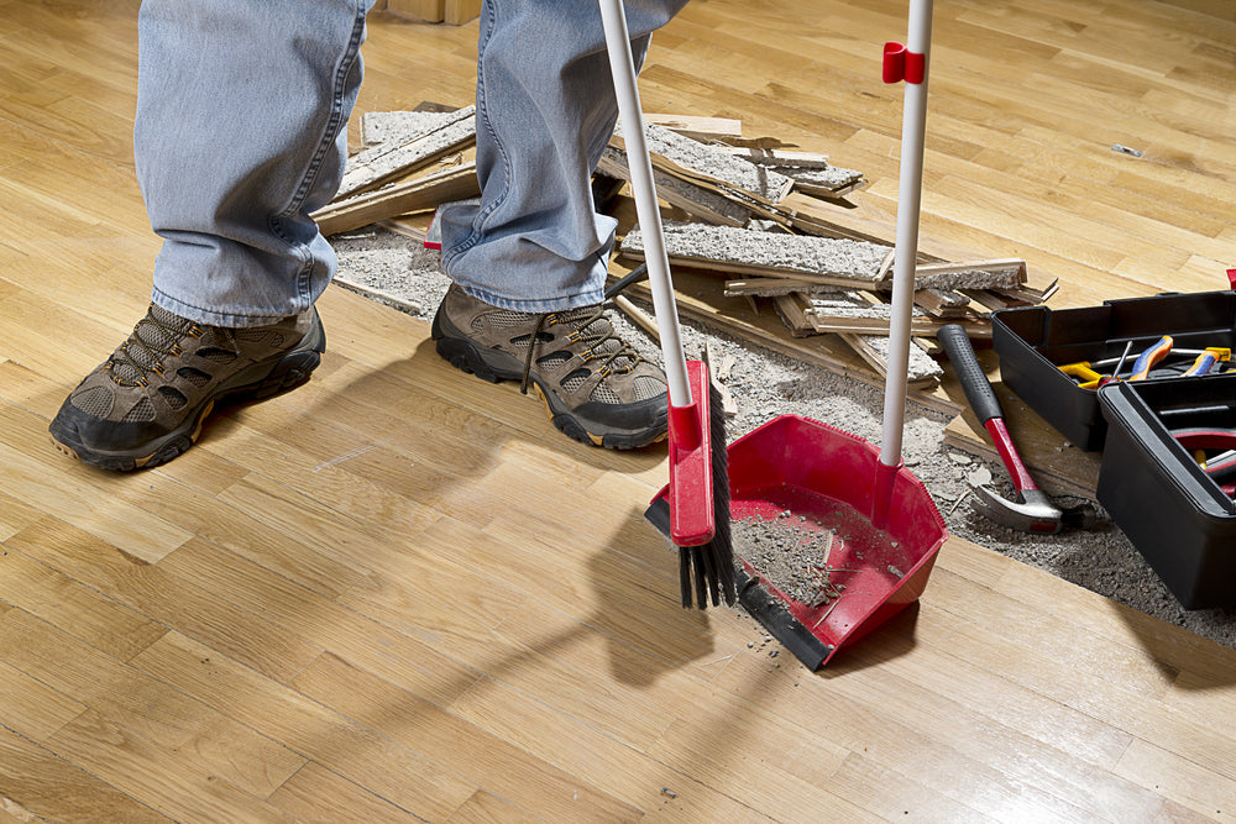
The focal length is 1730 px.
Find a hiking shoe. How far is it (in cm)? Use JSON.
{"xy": [178, 386], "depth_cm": 180.7}
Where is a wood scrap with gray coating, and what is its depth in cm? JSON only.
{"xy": [766, 253], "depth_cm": 205.2}
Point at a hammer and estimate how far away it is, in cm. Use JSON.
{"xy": [993, 420], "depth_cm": 185.1}
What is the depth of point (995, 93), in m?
2.621
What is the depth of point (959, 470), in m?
1.856
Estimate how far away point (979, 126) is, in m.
2.515
